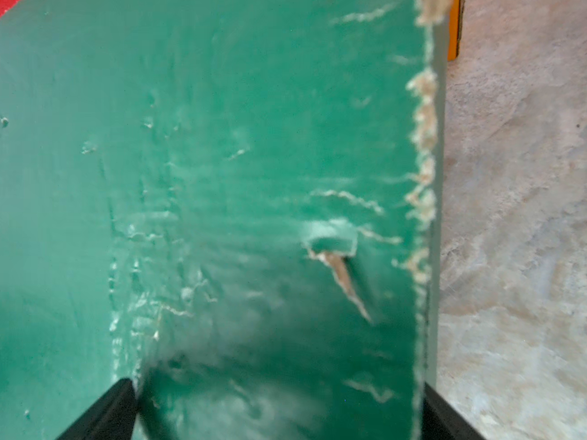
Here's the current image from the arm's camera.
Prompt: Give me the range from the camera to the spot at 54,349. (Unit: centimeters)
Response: 12.1 centimeters.

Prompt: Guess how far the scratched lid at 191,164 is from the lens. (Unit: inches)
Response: 3.1 inches.

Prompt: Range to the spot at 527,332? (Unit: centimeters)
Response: 19.4 centimeters.

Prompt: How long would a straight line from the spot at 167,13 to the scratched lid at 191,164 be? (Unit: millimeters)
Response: 39 millimeters.

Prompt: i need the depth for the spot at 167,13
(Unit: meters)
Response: 0.080 meters.

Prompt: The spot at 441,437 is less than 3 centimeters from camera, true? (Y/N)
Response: N.

